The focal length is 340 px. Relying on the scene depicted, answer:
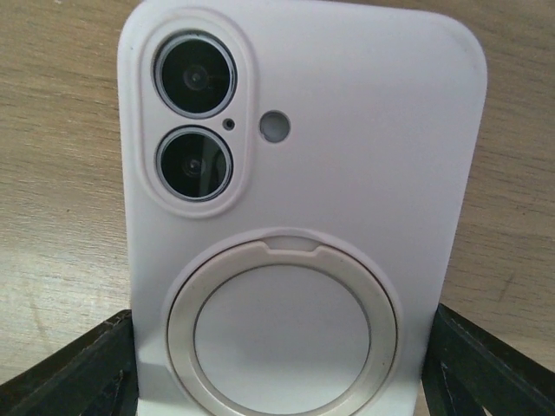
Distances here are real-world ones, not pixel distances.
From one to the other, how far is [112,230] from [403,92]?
7.7cm

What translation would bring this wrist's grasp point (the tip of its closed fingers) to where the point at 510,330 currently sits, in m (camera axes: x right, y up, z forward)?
(0.066, -0.002, 0.000)

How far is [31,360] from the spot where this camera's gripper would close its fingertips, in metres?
0.075

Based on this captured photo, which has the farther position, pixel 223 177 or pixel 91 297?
pixel 91 297

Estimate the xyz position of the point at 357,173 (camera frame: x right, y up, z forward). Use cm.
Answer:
(1.7, 0.8, 7.3)

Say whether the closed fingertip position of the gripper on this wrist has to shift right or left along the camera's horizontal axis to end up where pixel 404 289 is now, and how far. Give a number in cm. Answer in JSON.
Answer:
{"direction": "right", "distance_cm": 2.9}

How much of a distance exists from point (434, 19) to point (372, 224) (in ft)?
0.141

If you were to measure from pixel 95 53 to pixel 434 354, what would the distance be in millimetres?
97

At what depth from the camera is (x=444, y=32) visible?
0.218 ft

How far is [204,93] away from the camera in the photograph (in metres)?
0.068

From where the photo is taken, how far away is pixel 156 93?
67mm

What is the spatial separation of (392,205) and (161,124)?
5.2 cm

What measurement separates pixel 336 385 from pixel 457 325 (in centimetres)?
3.3

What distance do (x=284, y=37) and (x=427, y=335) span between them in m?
0.068

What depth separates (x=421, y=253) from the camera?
0.256 ft

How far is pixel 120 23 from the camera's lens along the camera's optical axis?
75 mm

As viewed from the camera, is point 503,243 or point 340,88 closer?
point 340,88

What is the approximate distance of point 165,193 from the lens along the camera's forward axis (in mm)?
72

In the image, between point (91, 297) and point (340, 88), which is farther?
point (91, 297)

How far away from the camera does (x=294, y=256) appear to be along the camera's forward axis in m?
0.076

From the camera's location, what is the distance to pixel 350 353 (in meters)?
0.083

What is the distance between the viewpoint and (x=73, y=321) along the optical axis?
0.314 feet

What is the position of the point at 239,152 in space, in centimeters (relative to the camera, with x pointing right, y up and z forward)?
(-0.8, 1.2, 7.1)

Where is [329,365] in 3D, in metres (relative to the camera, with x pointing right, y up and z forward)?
(0.012, -0.039, 0.084)
